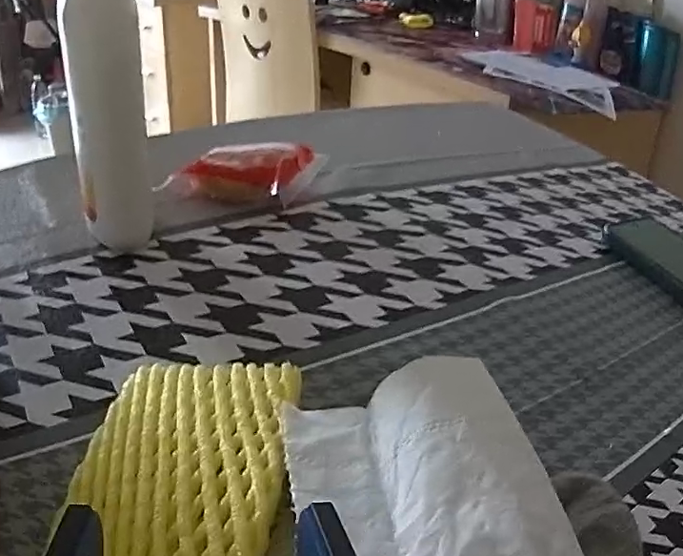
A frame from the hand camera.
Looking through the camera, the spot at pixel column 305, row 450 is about 15.7 cm away.
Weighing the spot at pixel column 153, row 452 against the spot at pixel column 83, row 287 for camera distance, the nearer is the spot at pixel column 153, row 452.
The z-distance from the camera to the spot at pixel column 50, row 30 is 253.1 cm.
